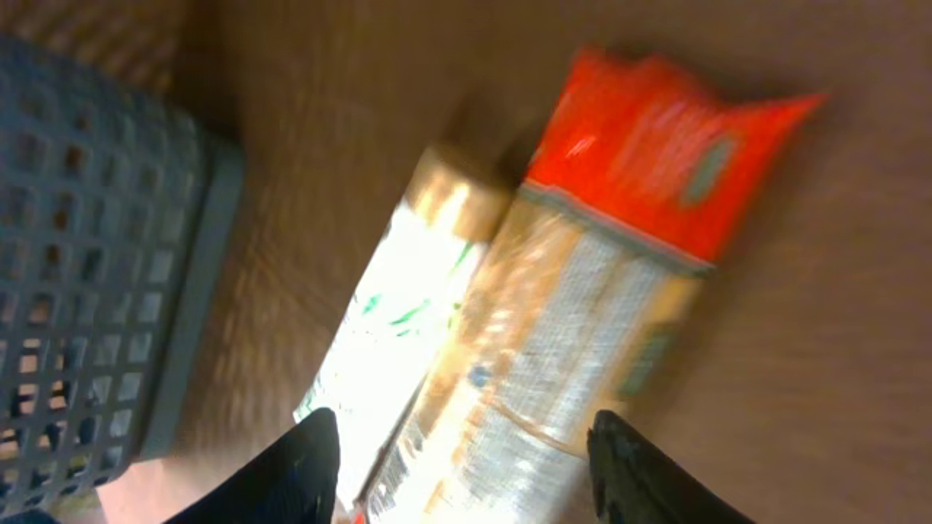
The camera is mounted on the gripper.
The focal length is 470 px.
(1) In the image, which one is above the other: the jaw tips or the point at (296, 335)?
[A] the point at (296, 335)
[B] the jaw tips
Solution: A
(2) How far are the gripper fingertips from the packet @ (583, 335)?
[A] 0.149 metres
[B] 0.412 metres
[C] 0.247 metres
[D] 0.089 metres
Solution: D
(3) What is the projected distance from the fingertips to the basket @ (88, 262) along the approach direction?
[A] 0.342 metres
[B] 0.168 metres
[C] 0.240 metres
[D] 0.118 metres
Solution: C
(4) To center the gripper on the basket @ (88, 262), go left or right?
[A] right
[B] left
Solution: B
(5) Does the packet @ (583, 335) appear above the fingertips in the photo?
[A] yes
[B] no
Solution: A
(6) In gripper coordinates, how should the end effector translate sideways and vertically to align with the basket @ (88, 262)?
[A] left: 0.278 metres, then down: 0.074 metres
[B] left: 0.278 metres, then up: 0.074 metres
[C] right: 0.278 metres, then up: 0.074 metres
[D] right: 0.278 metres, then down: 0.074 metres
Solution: A
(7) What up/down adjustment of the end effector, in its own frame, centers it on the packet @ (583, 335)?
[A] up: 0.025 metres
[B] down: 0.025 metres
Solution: B
